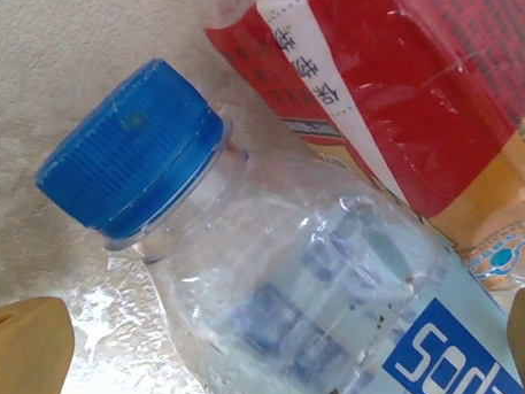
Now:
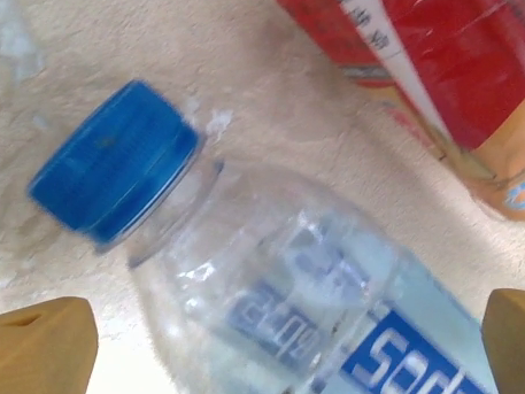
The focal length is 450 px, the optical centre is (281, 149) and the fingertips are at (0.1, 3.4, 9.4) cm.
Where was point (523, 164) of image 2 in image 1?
[487, 232]
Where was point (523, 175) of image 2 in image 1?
[486, 243]
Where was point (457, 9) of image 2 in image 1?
[417, 62]
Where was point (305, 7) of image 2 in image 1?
[243, 52]
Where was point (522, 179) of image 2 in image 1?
[485, 247]
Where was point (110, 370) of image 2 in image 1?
out of view
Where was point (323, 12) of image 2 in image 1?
[263, 59]
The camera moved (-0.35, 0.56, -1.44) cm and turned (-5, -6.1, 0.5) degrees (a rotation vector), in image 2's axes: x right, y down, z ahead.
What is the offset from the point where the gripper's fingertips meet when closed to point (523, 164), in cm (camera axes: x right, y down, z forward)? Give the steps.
Same point in image 1: (487, 232)
Lens distortion: small
Corrected for the turn = (487, 232) rotated by (5, 6.1, -0.5) degrees = (546, 193)
Disparity in y = 193 - 164 = 29 px
Pixels from centre = 193 - 149 = 44 px
Depth = (focal length * move down - pixels from centre * move ahead) / disparity = (450 * 0.56 - 44 * (-1.44)) / 29 = (252 - (-63.36)) / 29 = 315.36 / 29 = 10.9 cm
Right of the camera = (x - centre x) * depth / focal length = (523 - 281) * 10.9 / 450 = 5.9 cm
Down from the camera = (y - centre y) * depth / focal length = (164 - 149) * 10.9 / 450 = 0.4 cm
From the fingertips = (right, down, depth) - fingertips = (5.9, 0.4, 10.9) - (0.1, 3.4, 9.4) = (5.8, -3.0, 1.5) cm
Would the fingertips close on that exact spot? no
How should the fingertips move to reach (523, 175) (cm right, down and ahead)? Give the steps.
Same point in image 1: (486, 243)
Lens distortion: small
Corrected for the turn = (486, 243) rotated by (5, 6.1, -0.5) degrees = (544, 205)
Disparity in y = 205 - 175 = 30 px
Pixels from centre = 205 - 149 = 56 px
Depth = (focal length * move down - pixels from centre * move ahead) / disparity = (450 * 0.56 - 56 * (-1.44)) / 30 = (252 - (-80.64)) / 30 = 332.64 / 30 = 11.1 cm
Right of the camera = (x - centre x) * depth / focal length = (523 - 281) * 11.1 / 450 = 6.0 cm
Down from the camera = (y - centre y) * depth / focal length = (175 - 149) * 11.1 / 450 = 0.6 cm
From the fingertips = (right, down, depth) - fingertips = (6.0, 0.6, 11.1) - (0.1, 3.4, 9.4) = (5.9, -2.8, 1.7) cm
Would the fingertips close on that exact spot? no
